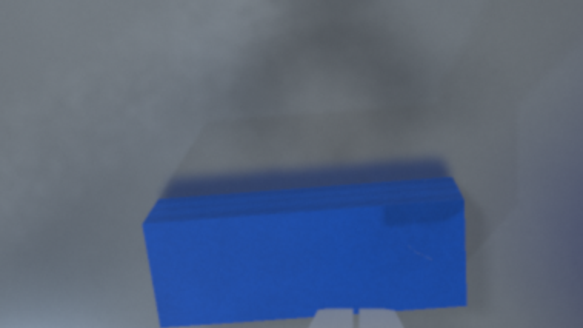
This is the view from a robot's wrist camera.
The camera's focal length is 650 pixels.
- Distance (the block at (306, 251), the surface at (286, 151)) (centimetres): 2
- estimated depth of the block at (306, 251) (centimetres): 13
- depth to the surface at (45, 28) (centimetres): 13
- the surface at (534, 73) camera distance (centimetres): 13
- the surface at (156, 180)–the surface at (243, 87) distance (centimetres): 3
